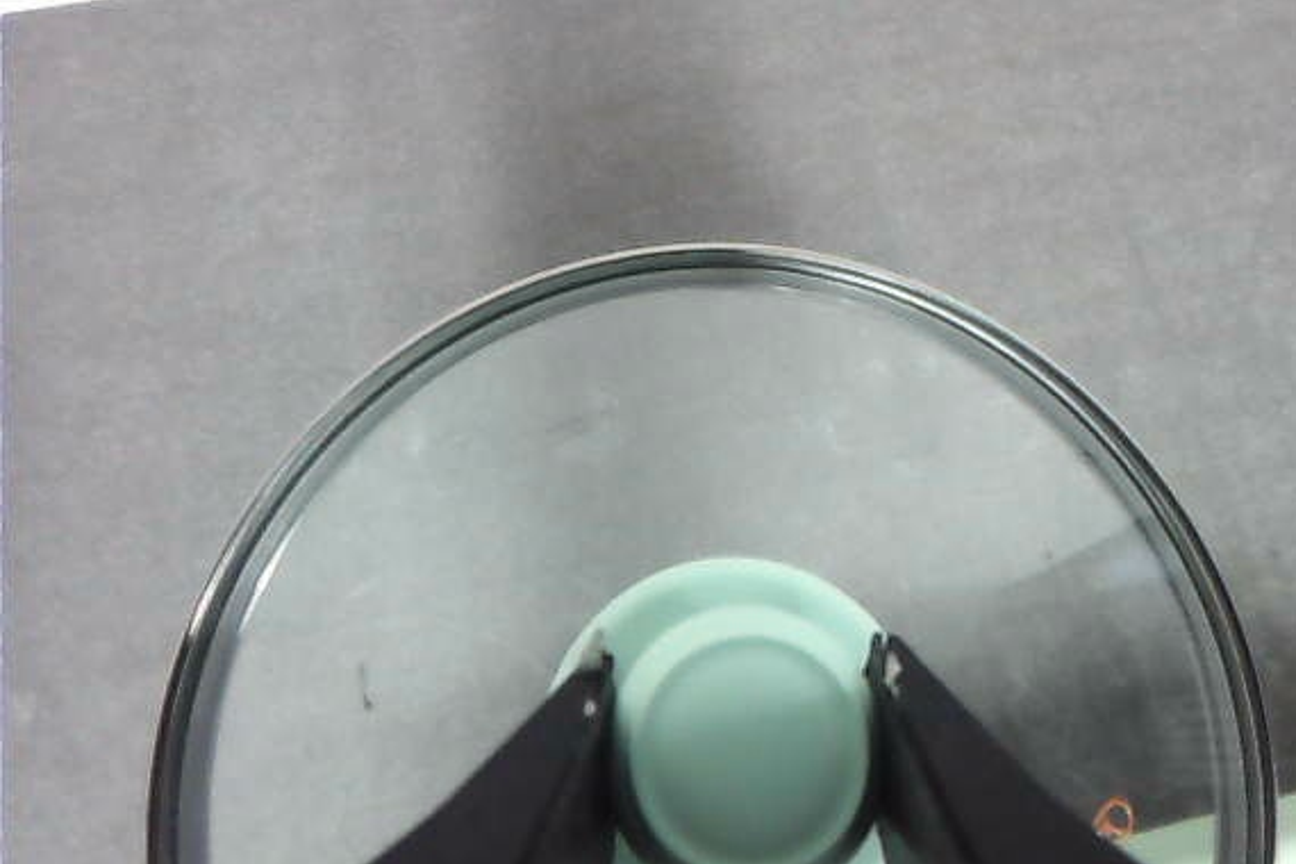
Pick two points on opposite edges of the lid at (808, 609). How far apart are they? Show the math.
True size ≈ 14.8 cm
Edge pixels: (198, 609), (1231, 609)
Size in pixels = 1231 - 198 = 1033 px
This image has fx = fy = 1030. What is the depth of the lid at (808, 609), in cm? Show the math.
Distance = focal length * true size / size in pixels = 1030 * 14.8 / 1033 = 14.8 cm
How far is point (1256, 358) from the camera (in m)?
0.382
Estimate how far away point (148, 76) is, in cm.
39.3
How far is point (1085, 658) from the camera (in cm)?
34.8
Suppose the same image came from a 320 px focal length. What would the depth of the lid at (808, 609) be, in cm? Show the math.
Distance = focal length * true size / size in pixels = 320 * 14.8 / 1033 = 4.6 cm
